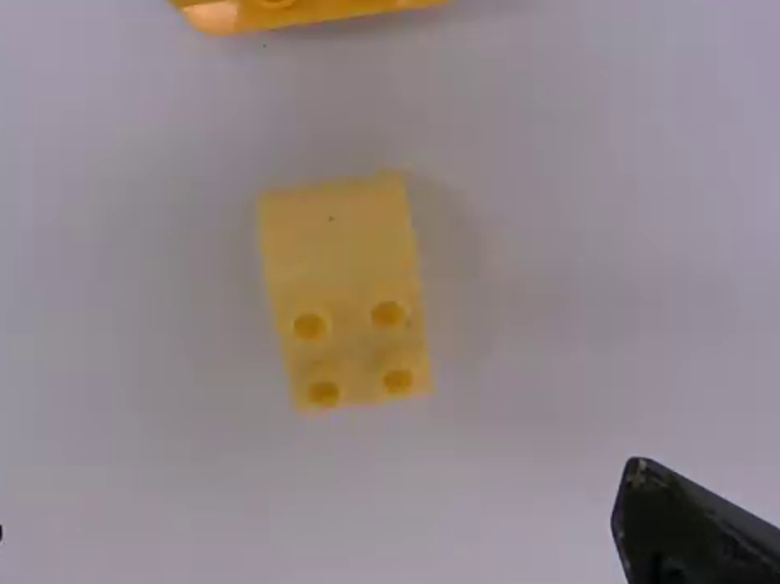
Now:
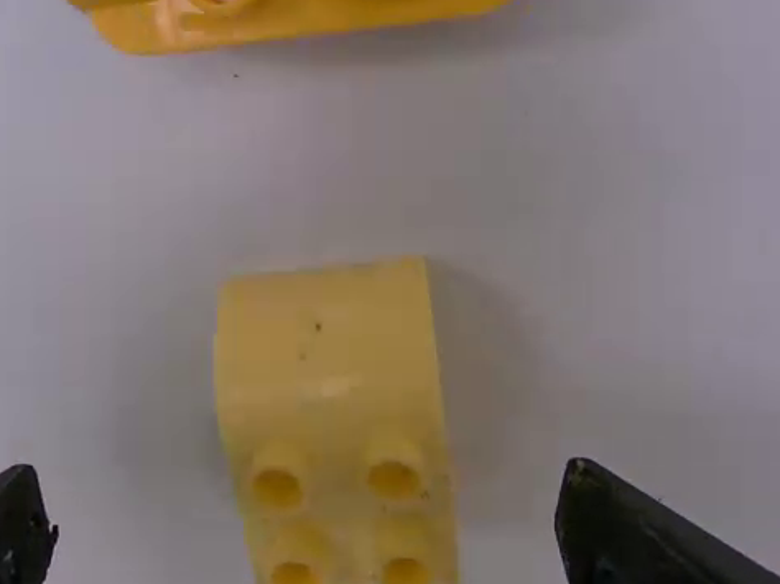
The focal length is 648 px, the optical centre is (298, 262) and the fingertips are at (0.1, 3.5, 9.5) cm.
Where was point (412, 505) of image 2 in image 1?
[400, 332]
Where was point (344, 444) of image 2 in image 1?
[354, 297]
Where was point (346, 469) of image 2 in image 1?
[356, 311]
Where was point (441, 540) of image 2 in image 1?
[420, 354]
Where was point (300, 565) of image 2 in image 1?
[328, 382]
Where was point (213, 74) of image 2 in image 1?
[250, 49]
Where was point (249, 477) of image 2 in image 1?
[290, 321]
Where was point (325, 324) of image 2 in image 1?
[336, 217]
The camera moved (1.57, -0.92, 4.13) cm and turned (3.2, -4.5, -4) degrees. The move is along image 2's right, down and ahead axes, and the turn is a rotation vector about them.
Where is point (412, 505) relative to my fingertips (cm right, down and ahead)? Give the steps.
Same point in image 1: (400, 332)
Lens distortion: small
Without the rotation = (400, 332) rotated by (-3.2, 4.5, 4) degrees = (447, 379)
Shift in y = 379 - 505 = -126 px
Pixels from centre = 379 - 262 = 117 px
Depth = (focal length * move down - pixels from centre * move ahead) / shift = (648 * (-0.92) - 117 * 4.13) / (-126) = (-596.16 - 483.21) / (-126) = -1079.37 / (-126) = 8.6 cm
Right of the camera = (x - centre x) * depth / focal length = (412 - 298) * 8.6 / 648 = 1.5 cm
Down from the camera = (y - centre y) * depth / focal length = (505 - 262) * 8.6 / 648 = 3.2 cm
From the fingertips = (right, down, depth) - fingertips = (1.5, 3.2, 8.6) - (0.1, 3.5, 9.5) = (1.4, -0.3, -0.9) cm
Is that point where the fingertips would close? yes
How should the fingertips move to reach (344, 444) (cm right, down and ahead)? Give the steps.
Same point in image 1: (354, 297)
Lens distortion: small
Without the rotation = (354, 297) rotated by (-3.2, 4.5, 4) degrees = (402, 340)
Shift in y = 340 - 444 = -104 px
Pixels from centre = 340 - 262 = 78 px
Depth = (focal length * move down - pixels from centre * move ahead) / shift = (648 * (-0.92) - 78 * 4.13) / (-104) = (-596.16 - 322.14) / (-104) = -918.3 / (-104) = 8.8 cm
Right of the camera = (x - centre x) * depth / focal length = (344 - 298) * 8.8 / 648 = 0.6 cm
Down from the camera = (y - centre y) * depth / focal length = (444 - 262) * 8.8 / 648 = 2.5 cm
From the fingertips = (right, down, depth) - fingertips = (0.6, 2.5, 8.8) - (0.1, 3.5, 9.5) = (0.5, -1.0, -0.7) cm
Is that point where the fingertips would close? maybe
